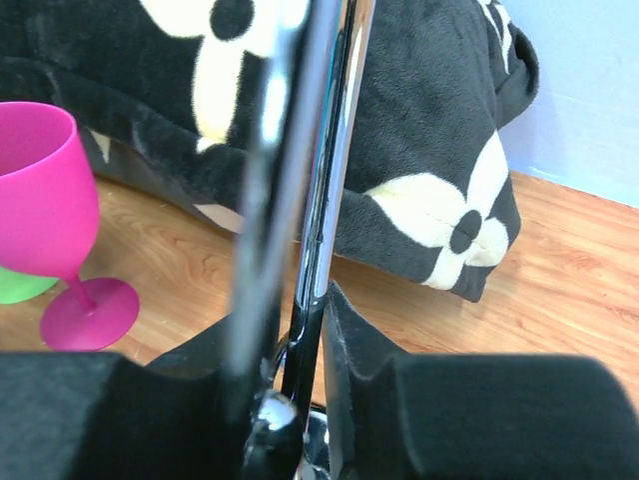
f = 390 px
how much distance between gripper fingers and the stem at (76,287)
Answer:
22.8 centimetres
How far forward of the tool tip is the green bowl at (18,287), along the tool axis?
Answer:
10.0 centimetres
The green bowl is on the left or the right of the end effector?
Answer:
left
